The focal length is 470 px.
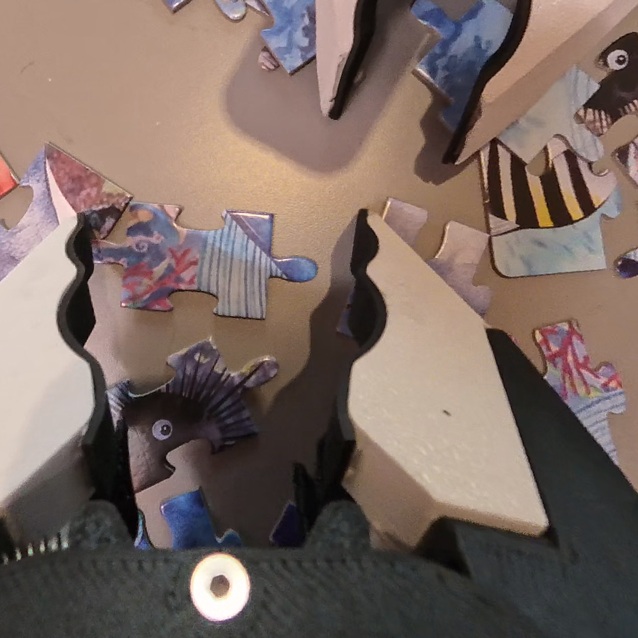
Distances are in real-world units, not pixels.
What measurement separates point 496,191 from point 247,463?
118 mm

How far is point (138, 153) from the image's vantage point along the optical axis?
0.14 m

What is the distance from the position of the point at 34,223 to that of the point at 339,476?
0.411ft

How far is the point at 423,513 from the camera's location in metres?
0.07

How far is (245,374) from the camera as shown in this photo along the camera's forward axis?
15.1 centimetres

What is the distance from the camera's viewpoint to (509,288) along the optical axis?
165 mm

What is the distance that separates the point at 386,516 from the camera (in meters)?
0.07

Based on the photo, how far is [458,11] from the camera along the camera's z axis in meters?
0.15

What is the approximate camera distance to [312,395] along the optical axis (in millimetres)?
156

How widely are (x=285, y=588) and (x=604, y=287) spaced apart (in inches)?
6.04

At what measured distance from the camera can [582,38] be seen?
0.11 meters

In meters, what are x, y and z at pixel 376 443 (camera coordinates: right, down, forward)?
(0.007, 0.017, 0.074)

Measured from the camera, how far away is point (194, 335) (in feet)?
0.49

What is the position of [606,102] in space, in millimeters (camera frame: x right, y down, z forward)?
(89, -71, 165)

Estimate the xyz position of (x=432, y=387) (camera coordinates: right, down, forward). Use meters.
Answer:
(0.017, 0.010, 0.084)
